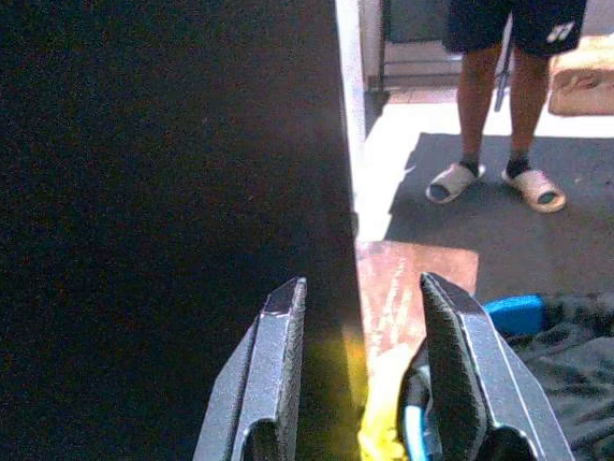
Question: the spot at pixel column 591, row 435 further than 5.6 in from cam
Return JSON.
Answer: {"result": true}

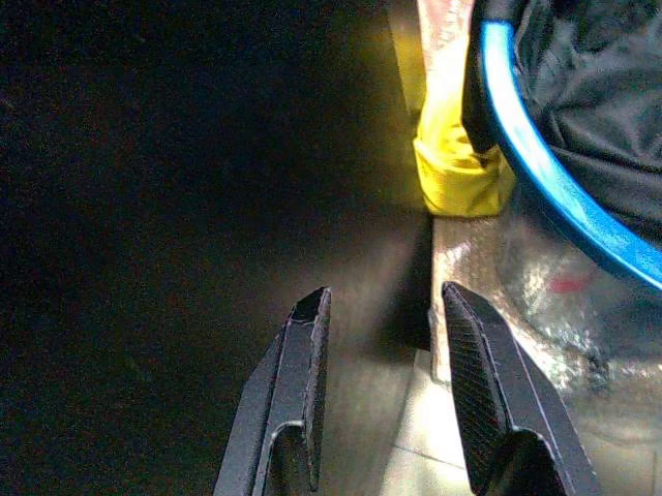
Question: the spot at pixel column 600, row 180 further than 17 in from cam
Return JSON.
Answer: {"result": false}

